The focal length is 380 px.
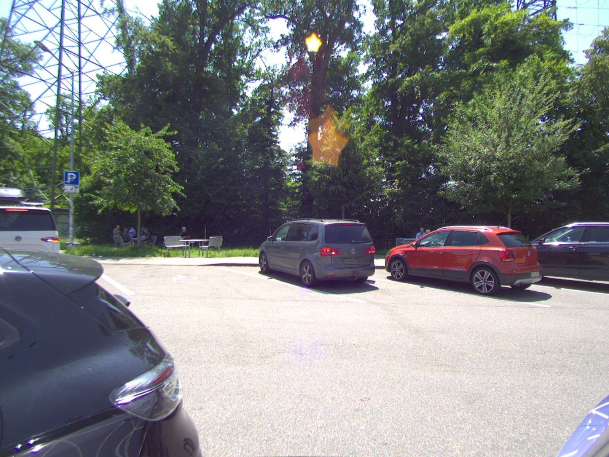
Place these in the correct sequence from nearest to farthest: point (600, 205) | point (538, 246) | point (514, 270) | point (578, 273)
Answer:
point (514, 270) → point (538, 246) → point (578, 273) → point (600, 205)

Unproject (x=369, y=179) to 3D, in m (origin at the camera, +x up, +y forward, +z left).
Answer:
(2.22, 17.88, -3.07)

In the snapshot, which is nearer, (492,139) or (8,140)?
(492,139)

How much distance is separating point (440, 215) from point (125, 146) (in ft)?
59.8

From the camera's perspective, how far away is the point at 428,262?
9606 mm

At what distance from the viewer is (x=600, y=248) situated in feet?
29.6

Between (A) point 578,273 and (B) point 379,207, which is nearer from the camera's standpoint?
(A) point 578,273

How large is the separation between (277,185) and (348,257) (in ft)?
63.8

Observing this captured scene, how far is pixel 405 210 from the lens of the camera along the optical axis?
978 inches

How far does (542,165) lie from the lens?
50.6ft

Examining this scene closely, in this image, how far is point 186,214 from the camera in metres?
26.5

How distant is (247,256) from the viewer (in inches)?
607

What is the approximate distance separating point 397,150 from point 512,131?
1447 centimetres

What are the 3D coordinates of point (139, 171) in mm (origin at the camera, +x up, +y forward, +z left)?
(2673, 18378, 8111)

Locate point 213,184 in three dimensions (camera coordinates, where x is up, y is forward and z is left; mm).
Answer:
(3057, 27363, 6629)

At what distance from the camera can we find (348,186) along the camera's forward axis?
1835 cm

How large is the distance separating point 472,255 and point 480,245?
0.91 ft

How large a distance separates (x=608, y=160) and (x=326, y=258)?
19.0 metres

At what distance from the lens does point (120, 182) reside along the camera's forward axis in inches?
682

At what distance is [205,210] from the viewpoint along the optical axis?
27.8m

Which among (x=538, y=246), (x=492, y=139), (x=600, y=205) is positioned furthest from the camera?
(x=600, y=205)

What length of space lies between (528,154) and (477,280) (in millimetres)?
9925

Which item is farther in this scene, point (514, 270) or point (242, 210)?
point (242, 210)
